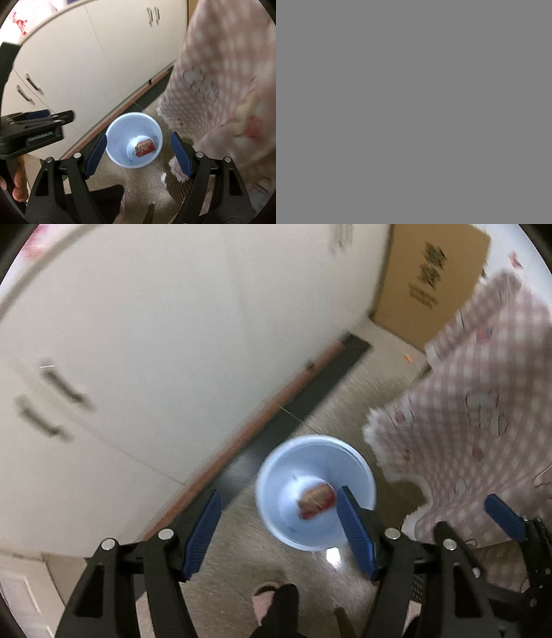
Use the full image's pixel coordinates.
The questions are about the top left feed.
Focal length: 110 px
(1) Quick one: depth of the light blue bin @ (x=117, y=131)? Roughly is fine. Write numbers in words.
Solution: twenty inches
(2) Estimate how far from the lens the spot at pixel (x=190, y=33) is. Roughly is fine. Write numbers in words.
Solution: five inches
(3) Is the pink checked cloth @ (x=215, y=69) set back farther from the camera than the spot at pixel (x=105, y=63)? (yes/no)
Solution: no
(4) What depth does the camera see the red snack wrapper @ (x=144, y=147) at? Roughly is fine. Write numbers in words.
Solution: twenty-four inches
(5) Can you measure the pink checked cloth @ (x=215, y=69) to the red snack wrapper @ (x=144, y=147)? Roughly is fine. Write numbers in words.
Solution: twenty-three inches
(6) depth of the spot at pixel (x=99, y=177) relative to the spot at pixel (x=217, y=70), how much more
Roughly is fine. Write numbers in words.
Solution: eighteen inches
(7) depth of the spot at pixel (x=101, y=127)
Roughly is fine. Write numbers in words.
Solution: thirty inches
